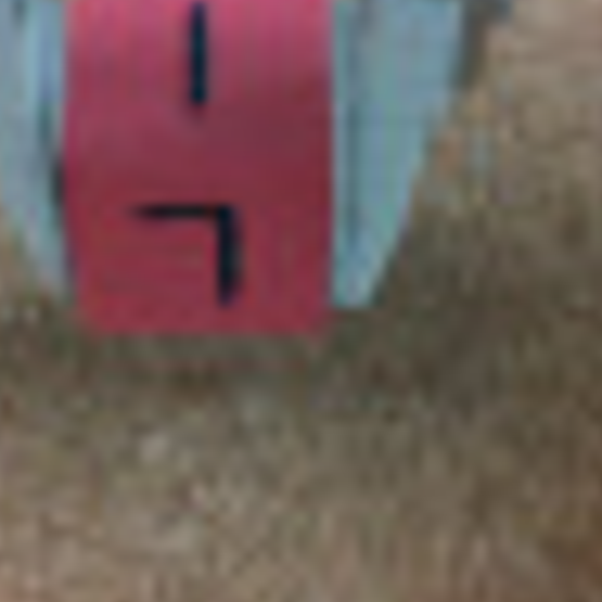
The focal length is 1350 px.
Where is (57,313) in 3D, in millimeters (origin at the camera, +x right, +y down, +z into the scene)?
(-40, 2, 221)

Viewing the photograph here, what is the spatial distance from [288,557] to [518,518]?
3.4 cm

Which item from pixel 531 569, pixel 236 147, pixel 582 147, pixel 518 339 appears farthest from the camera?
pixel 582 147

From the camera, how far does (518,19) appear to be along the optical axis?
0.27 m

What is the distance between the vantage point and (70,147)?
0.536ft

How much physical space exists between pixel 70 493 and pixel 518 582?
6.6cm

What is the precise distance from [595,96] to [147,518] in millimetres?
118

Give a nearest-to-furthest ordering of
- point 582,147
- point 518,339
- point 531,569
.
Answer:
point 531,569
point 518,339
point 582,147

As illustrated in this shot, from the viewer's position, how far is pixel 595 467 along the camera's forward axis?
8.04 inches

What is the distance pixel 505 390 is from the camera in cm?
21.2

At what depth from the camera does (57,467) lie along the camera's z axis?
0.20 m

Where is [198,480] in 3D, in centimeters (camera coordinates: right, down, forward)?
(-1.5, 2.7, 20.2)

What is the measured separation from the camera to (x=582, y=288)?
0.738 feet

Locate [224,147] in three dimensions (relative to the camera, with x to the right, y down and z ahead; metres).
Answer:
(-0.009, -0.019, 0.164)

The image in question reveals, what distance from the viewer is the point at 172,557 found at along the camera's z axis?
194 millimetres

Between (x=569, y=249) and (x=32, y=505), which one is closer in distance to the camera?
(x=32, y=505)

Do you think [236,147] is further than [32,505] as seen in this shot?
No

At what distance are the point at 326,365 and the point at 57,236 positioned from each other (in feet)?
0.19

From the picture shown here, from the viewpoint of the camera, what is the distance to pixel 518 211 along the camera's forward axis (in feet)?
0.77

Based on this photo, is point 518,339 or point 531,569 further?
point 518,339

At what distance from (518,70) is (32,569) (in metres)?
0.13

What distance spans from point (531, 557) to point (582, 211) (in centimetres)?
6.8

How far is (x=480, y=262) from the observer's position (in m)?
0.23
